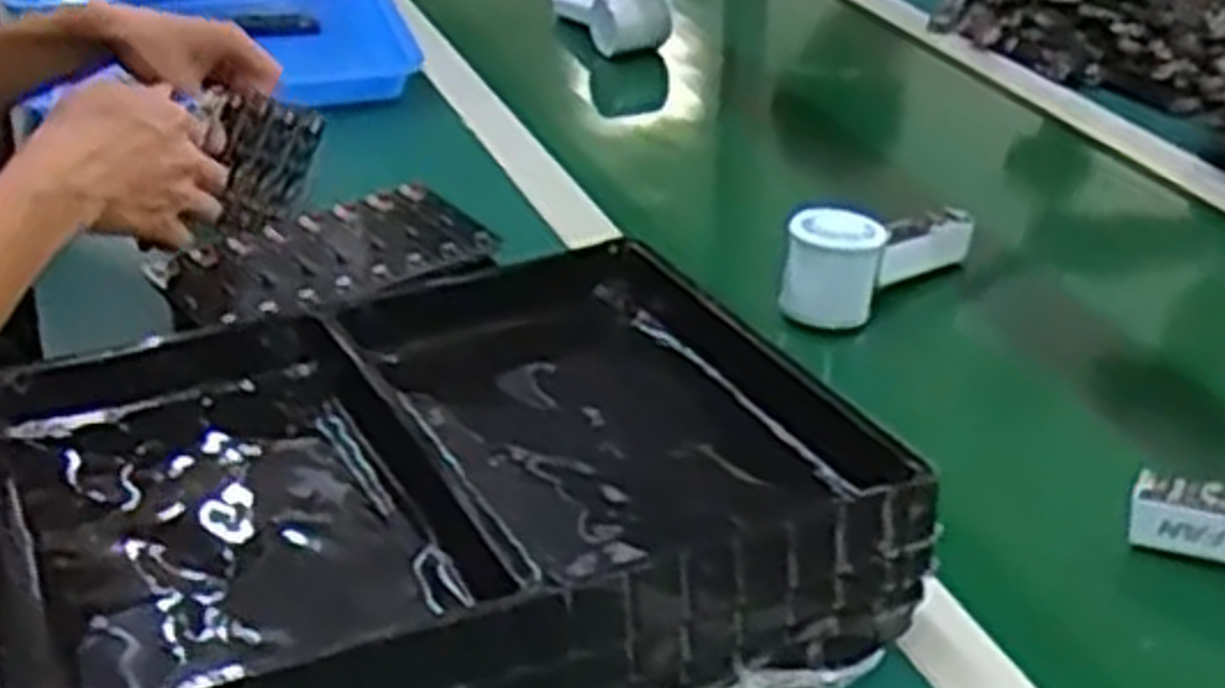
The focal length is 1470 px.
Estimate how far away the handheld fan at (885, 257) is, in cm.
94.4
